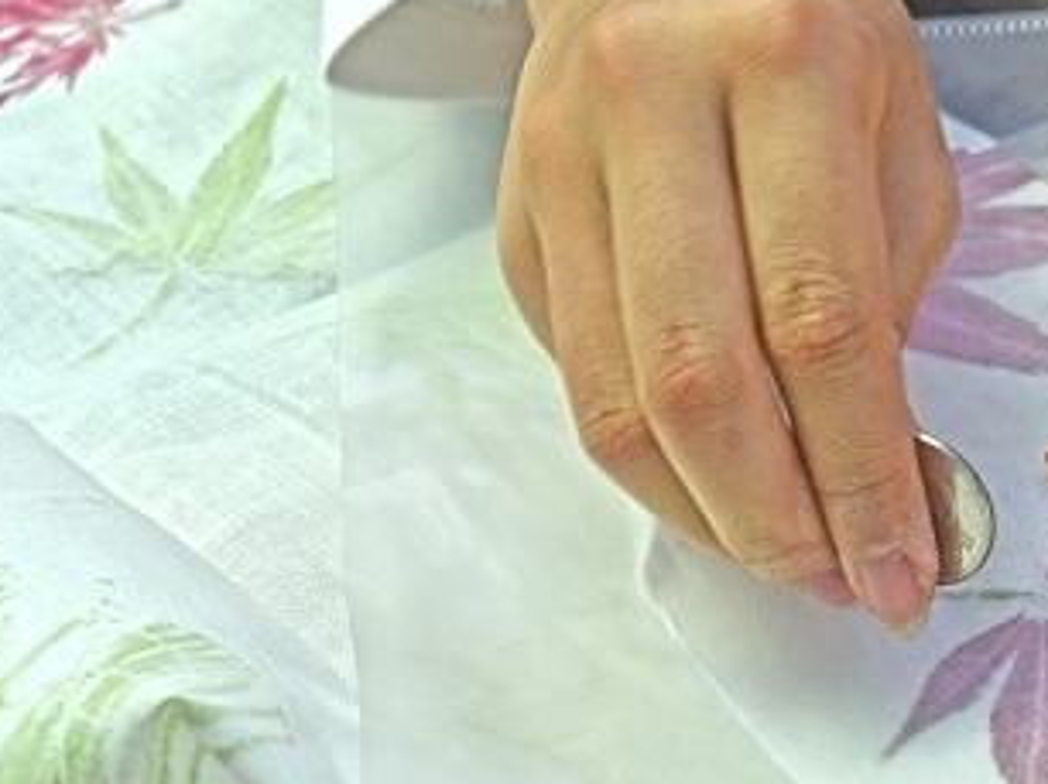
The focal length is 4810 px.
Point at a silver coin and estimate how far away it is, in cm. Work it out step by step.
Location: (957, 508)
Endpoints: (926, 433), (970, 573)
Size in the image = sqrt((970 - 926)^2 + (573 - 433)^2) = 147 px
Real size ≈ 2.2 cm
Depth = focal length * real size / size in the image = 4810 * 2.2 / 147 = 72.0 cm
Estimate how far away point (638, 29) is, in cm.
75.4
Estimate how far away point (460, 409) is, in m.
0.758
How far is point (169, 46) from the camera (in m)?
0.858
